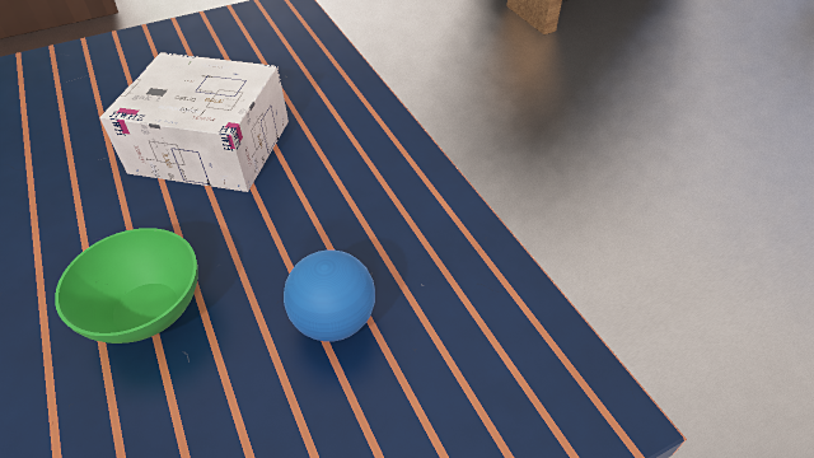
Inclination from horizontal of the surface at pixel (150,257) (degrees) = 55°
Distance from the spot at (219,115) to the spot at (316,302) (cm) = 22.2 centimetres
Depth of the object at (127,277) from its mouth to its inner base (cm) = 3.9 centimetres
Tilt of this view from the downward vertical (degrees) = 42°
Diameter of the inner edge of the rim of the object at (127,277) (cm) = 9.5 centimetres
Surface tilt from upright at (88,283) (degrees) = 30°
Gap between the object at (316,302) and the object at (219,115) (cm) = 13.8 centimetres
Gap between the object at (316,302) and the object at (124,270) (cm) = 6.7 centimetres
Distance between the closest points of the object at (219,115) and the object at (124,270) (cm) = 9.2 centimetres
